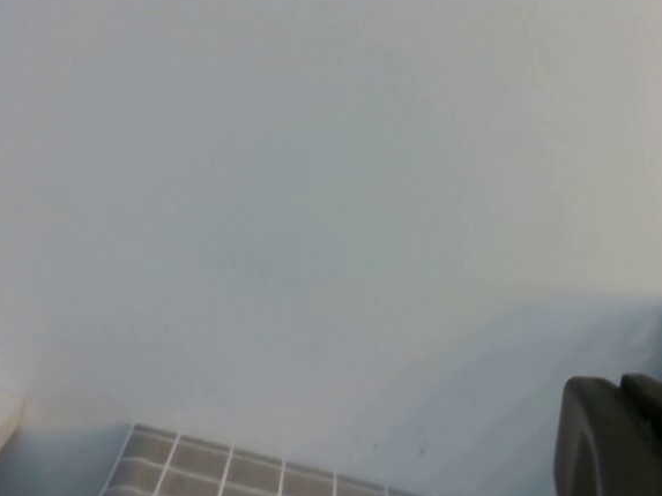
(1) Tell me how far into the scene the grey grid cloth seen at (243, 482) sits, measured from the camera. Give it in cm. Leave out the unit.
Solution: 58
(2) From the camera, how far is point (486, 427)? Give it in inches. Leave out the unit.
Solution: 24
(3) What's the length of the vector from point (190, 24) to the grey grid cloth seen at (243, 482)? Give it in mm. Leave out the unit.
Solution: 363
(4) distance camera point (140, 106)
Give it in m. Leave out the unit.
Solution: 0.52
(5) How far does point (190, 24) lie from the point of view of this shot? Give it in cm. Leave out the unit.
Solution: 50
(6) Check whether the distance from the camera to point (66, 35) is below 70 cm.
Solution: Yes.
